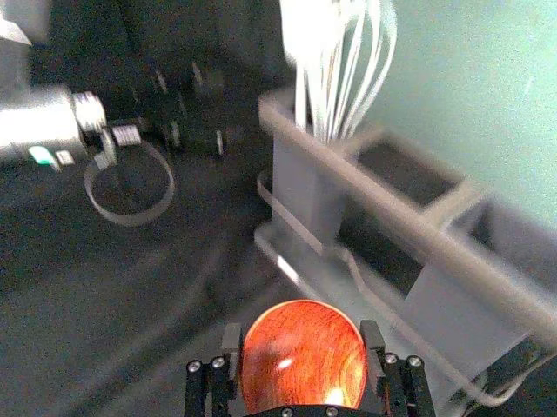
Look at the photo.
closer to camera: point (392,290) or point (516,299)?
point (516,299)

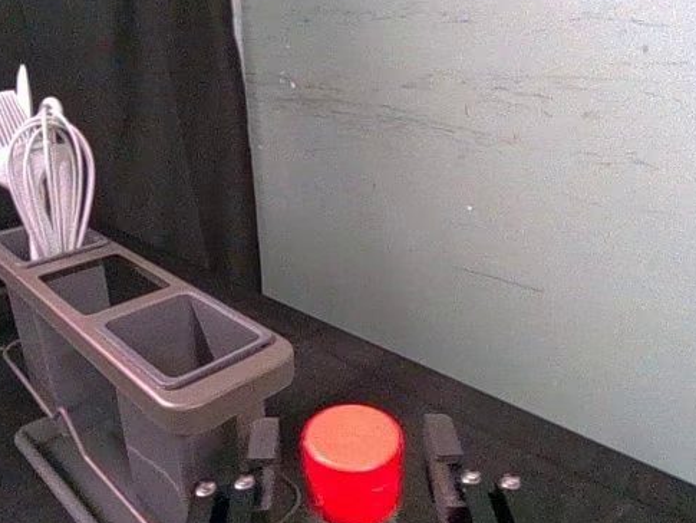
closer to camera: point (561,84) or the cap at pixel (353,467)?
the cap at pixel (353,467)

